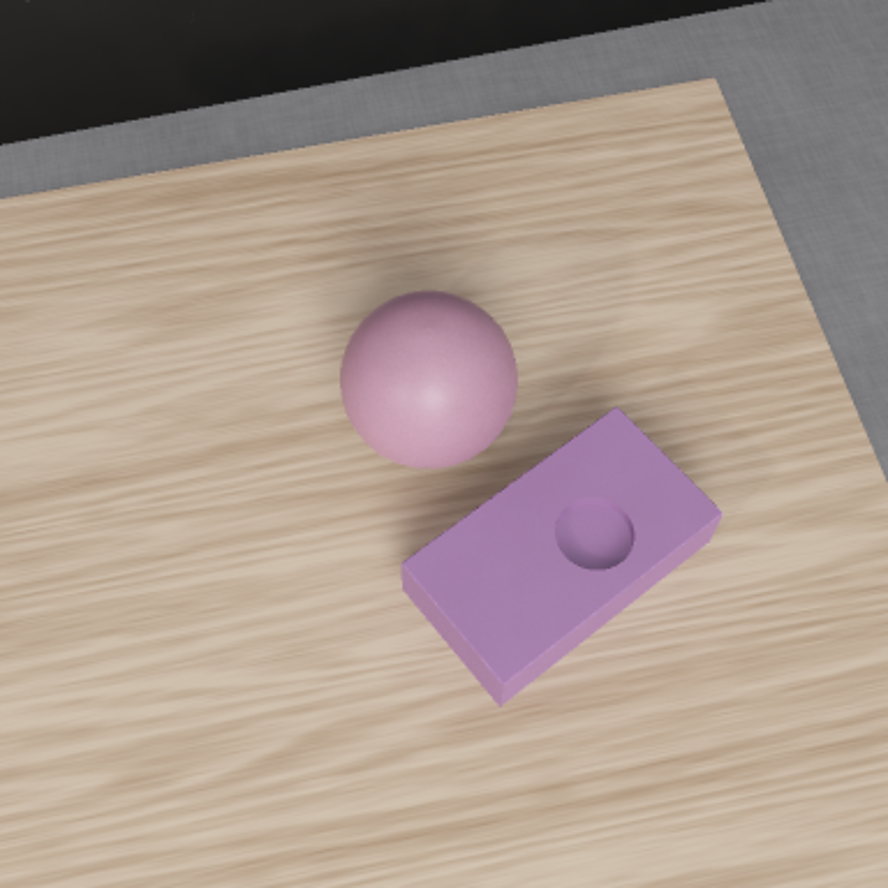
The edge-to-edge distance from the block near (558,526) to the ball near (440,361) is 14 mm.
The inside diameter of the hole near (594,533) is 24 mm.
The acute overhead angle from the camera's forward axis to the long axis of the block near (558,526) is 50°.
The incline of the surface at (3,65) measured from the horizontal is 90°.
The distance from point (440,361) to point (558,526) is 64 mm.
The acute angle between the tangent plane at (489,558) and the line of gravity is 90°.
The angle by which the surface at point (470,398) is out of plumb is 40°.
